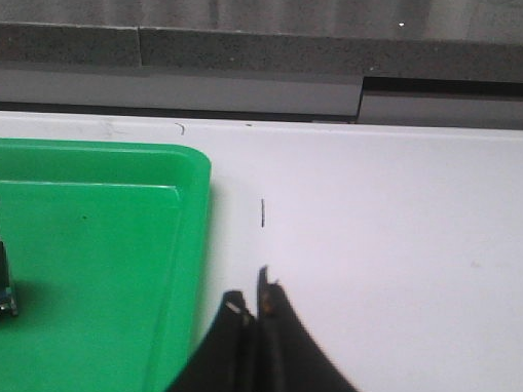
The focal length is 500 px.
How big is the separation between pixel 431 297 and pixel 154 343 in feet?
0.583

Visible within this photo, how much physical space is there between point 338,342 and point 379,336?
0.025 metres

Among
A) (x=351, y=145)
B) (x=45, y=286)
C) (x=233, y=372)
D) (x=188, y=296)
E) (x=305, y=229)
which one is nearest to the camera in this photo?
(x=233, y=372)

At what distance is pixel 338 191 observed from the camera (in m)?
0.434

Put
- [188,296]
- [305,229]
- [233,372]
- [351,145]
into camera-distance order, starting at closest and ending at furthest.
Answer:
[233,372] < [188,296] < [305,229] < [351,145]

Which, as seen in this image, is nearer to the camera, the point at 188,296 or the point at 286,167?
the point at 188,296

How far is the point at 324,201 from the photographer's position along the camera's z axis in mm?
420

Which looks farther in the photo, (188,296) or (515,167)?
(515,167)

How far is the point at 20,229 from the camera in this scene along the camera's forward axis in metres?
0.364

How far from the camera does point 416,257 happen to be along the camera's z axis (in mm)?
368

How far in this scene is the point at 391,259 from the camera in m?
0.364

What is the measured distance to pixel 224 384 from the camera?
0.247ft

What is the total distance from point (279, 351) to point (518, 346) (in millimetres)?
274

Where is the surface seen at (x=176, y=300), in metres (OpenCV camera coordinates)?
(-0.048, 0.058, 0.282)

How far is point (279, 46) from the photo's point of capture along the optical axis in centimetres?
48.8

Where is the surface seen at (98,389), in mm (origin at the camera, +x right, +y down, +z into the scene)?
(-84, 100, 262)

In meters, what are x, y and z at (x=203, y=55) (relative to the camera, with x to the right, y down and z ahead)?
(-0.057, -0.138, 0.491)

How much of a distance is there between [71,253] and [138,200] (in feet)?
0.245

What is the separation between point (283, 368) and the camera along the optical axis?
0.263 ft

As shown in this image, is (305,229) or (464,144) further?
(464,144)

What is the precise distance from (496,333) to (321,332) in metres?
0.106

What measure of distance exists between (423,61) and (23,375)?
42.9 cm

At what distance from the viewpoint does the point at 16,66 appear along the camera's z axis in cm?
50.3
